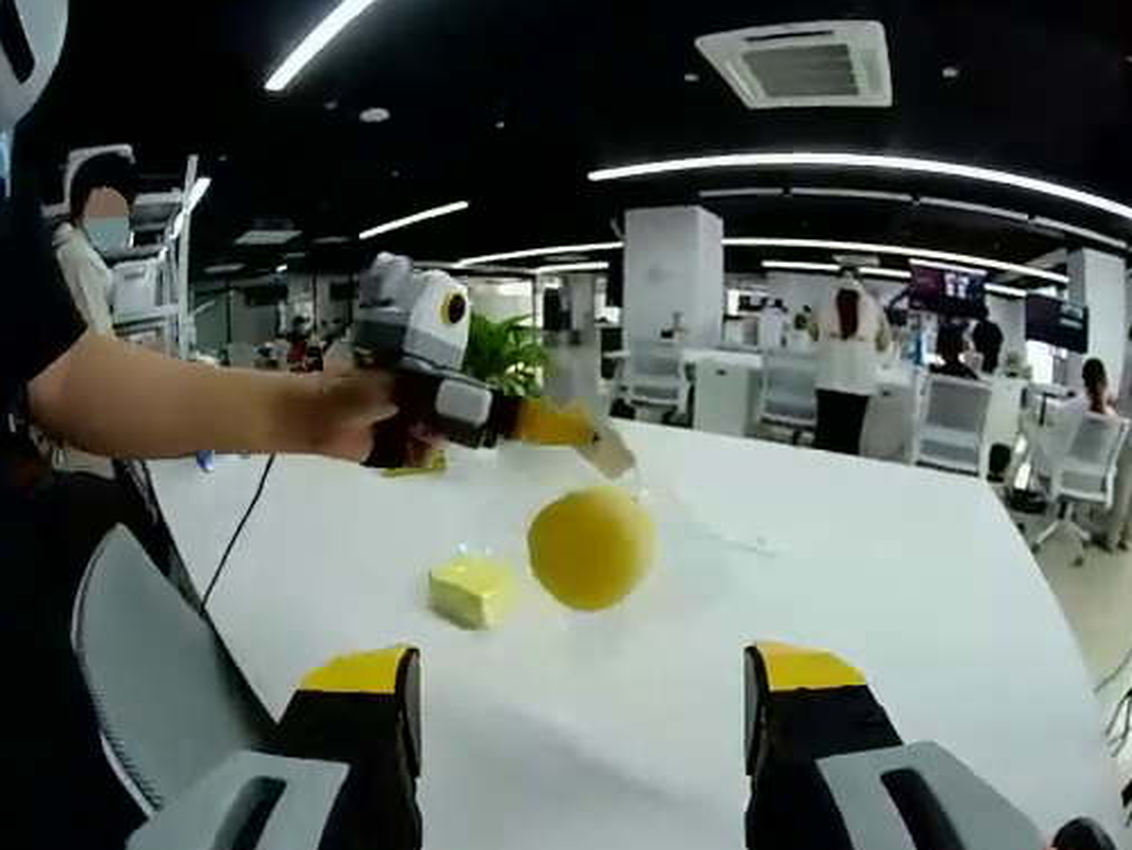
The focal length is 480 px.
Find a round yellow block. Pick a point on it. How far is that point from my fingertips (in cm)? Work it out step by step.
Where the fingertips would meet: at (620, 637), depth ≈ 12.8 cm
Round yellow block: at (593, 541), depth ≈ 26.8 cm
Forward = object depth − fingertip depth = 26.8 − 12.8 = 14.0 cm
Right of the fingertips ≈ -0.4 cm
Down from the fingertips ≈ 0.1 cm
Distance = √(forward² + right² + down²) = √(14.0² + (-0.4)² + 0.1²) = 14.0 cm
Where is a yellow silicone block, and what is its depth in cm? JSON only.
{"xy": [473, 591], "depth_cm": 46.7}
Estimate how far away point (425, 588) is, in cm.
53.8
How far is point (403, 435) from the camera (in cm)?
32.7
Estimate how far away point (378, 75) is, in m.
2.20
